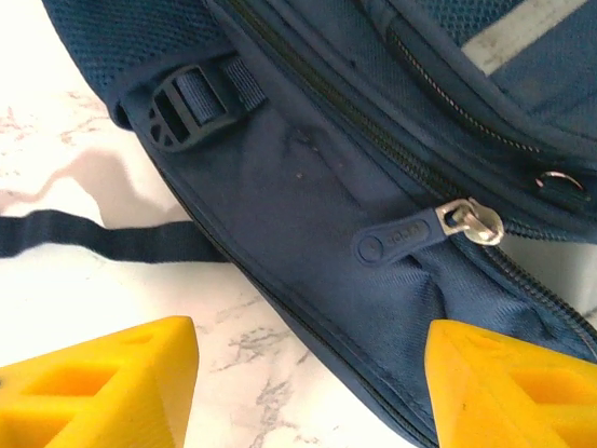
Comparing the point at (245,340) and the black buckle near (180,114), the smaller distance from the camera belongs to the black buckle near (180,114).
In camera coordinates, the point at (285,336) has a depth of 8.7 inches.
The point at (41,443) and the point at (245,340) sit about 6.3 inches from each other.
